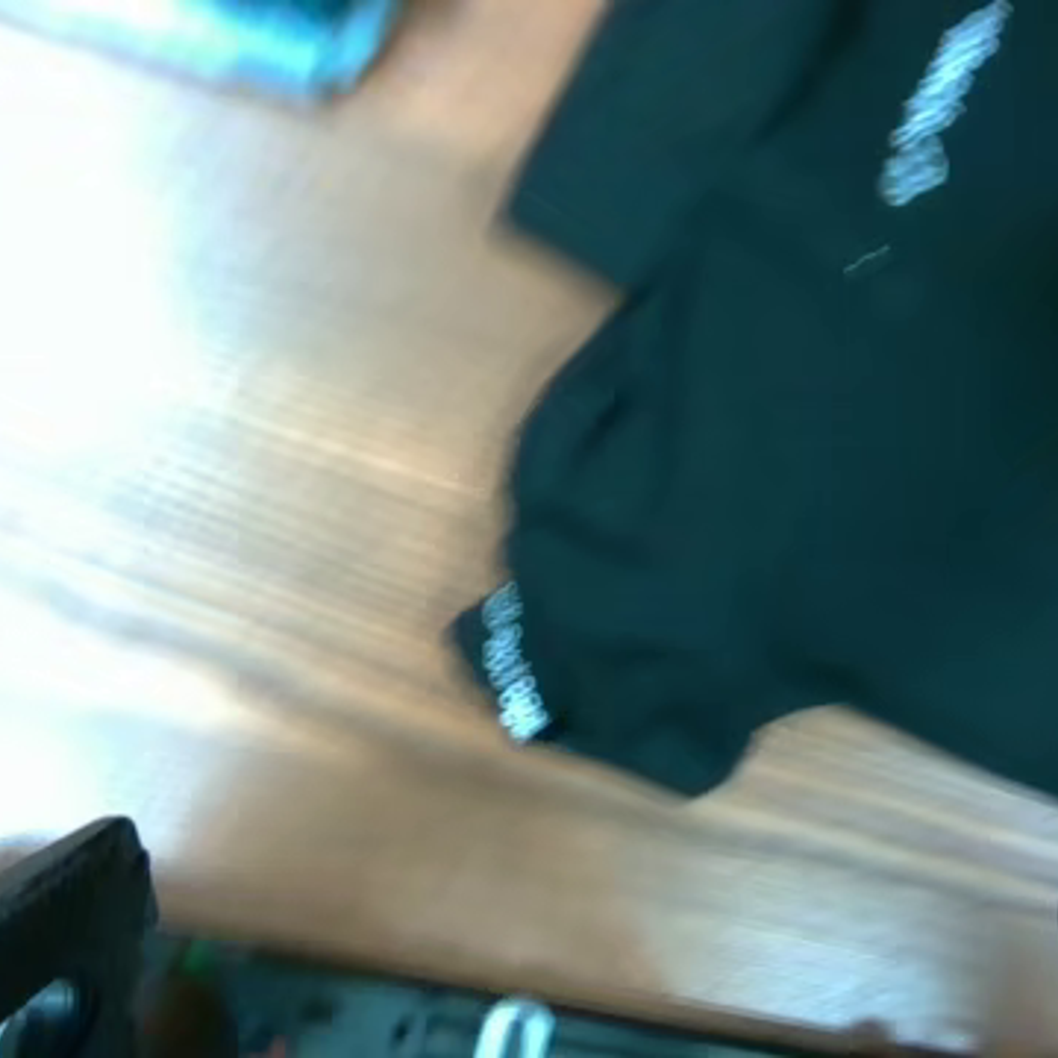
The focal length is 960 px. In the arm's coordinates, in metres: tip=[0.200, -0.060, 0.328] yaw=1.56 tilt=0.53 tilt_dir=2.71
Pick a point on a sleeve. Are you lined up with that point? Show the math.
Sleeve: at (695, 69)
Going straight down, the gripper lands at: (437, 621)
Gap right in the image ≈ 0.108 m
Gap up in the image ≈ 0.250 m
Image right, in the arm's axes = (cos(yaw), sin(yaw)) = (cos(1.56), sin(1.56)) = (0.011, 1.000)
Image up, in the arm's axes = (-sin(yaw), cos(yaw)) = (-1.000, 0.011)
Move = gap right · image right + gap up · image up = 0.108 · (0.011, 1.000) + 0.250 · (-1.000, 0.011) = (-0.249, 0.111) m
Goal = tip + move = (0.200, -0.060) + (-0.249, 0.111) = (-0.049, 0.051) m
Distance to move = √((-0.249)² + 0.111²) = 0.273 m
Lined up (within 0.02 m)? 0.273 ≥ 0.02, so no
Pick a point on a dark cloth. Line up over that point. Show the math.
Dark cloth: at (1021, 459)
Going straight down, the gripper lands at: (437, 621)
Gap right in the image ≈ 0.284 m
Gap up in the image ≈ 0.080 m
Image right, in the arm's axes = (cos(yaw), sin(yaw)) = (cos(1.56), sin(1.56)) = (0.011, 1.000)
Image up, in the arm's axes = (-sin(yaw), cos(yaw)) = (-1.000, 0.011)
Move = gap right · image right + gap up · image up = 0.284 · (0.011, 1.000) + 0.080 · (-1.000, 0.011) = (-0.077, 0.285) m
Goal = tip + move = (0.200, -0.060) + (-0.077, 0.285) = (0.123, 0.225) m
Distance to move = √((-0.077)² + 0.285²) = 0.295 m
Lined up before the move (within 0.02 m)? 0.295 ≥ 0.02, so no
